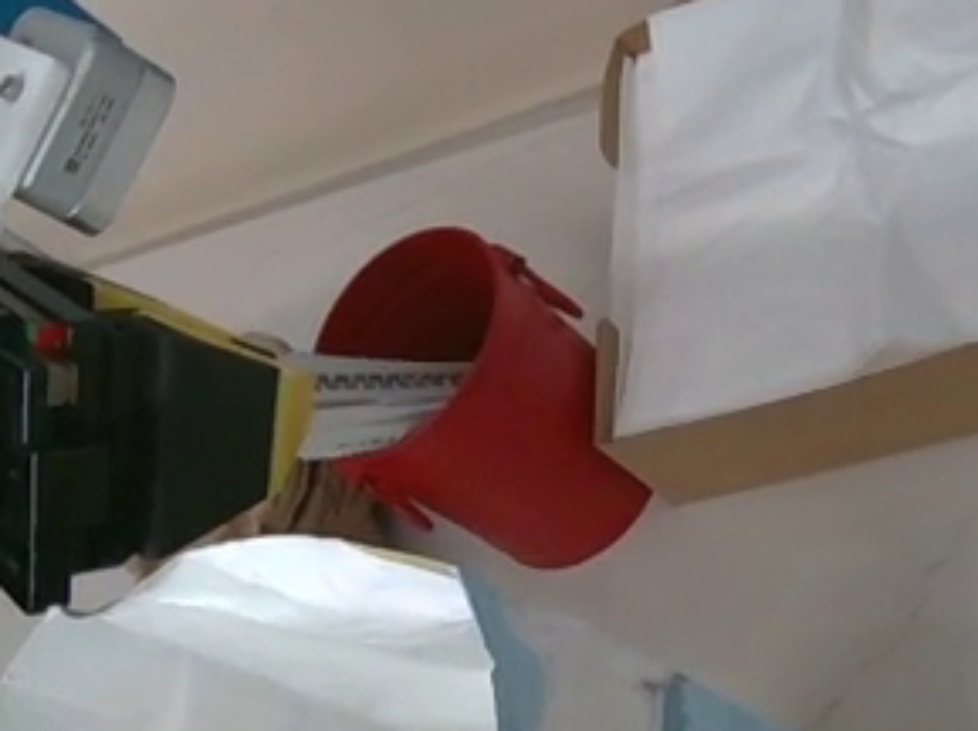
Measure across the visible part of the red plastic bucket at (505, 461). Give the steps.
Real size ~ 13.8 cm
Edges: (403, 242), (528, 564)
Size in pixels = sqrt((528 - 403)**2 + (564 - 242)**2) = 345 px
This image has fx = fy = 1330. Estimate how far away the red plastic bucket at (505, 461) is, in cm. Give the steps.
Distance = focal length * real size / size in pixels = 1330 * 13.8 / 345 = 53.2 cm
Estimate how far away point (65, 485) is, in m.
0.312
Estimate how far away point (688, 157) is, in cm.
53.8
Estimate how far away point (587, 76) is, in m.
0.679
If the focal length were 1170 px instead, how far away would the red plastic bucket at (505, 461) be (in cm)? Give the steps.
Distance = focal length * real size / size in pixels = 1170 * 13.8 / 345 = 46.8 cm
